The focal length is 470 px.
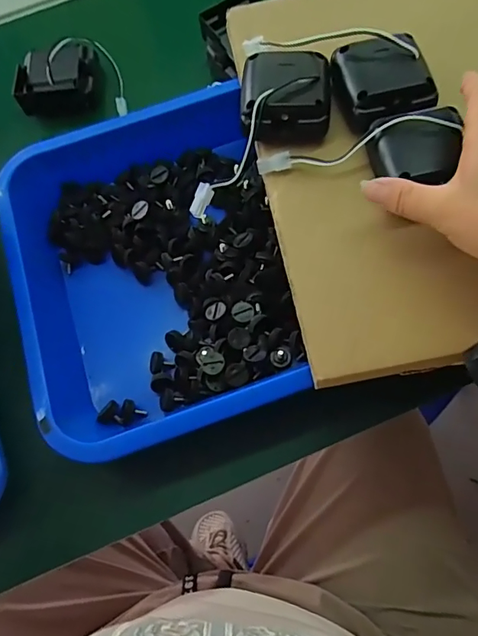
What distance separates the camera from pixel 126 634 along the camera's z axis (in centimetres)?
25.3

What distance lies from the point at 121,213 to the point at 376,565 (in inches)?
15.00

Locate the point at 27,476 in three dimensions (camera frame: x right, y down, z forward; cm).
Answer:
(-14.5, 10.8, 32.0)

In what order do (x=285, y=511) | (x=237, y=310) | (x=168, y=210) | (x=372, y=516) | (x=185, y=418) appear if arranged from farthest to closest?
(x=285, y=511) > (x=372, y=516) > (x=168, y=210) > (x=237, y=310) > (x=185, y=418)

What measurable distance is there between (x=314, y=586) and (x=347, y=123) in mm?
388

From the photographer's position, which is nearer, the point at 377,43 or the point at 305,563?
the point at 377,43

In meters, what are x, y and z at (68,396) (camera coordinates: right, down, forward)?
(-0.118, 0.055, 0.323)

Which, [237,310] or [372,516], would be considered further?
[372,516]

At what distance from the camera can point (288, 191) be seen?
339mm

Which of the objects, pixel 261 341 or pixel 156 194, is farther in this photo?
pixel 156 194

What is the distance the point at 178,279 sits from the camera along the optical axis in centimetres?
36.1

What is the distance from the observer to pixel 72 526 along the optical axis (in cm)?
31.8

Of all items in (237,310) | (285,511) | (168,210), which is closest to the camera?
(237,310)

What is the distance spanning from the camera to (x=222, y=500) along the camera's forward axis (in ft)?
2.917

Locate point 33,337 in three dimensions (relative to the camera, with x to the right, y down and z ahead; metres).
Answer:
(-0.140, 0.013, 0.320)

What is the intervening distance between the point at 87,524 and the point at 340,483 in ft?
0.805

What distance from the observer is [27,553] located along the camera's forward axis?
1.033 ft

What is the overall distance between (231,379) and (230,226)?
133mm

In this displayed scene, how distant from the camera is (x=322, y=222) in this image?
0.328 m

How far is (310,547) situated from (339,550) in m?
0.031

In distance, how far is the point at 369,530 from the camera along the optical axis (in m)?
0.429

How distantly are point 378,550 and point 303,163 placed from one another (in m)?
0.341

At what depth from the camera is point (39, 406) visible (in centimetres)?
30.3
